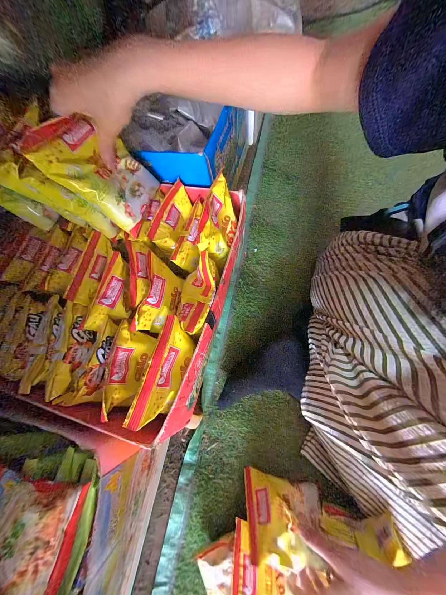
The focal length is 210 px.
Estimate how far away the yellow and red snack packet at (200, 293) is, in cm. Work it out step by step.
Endpoints: (210, 258), (184, 330)
Physical size ≈ 10.0 cm
Size in pixels = √((210 − 184)² + (330 − 258)²) = 77 px
Depth = focal length × physical size / size in pixels = 210 × 10.0 / 77 = 27.3 cm
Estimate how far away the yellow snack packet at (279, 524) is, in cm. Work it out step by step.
Endpoints: (271, 474), (279, 567)
Physical size ≈ 15.3 cm
Size in pixels = √((279 − 271)² + (567 − 474)²) = 93 px
Depth = focal length × physical size / size in pixels = 210 × 15.3 / 93 = 34.5 cm
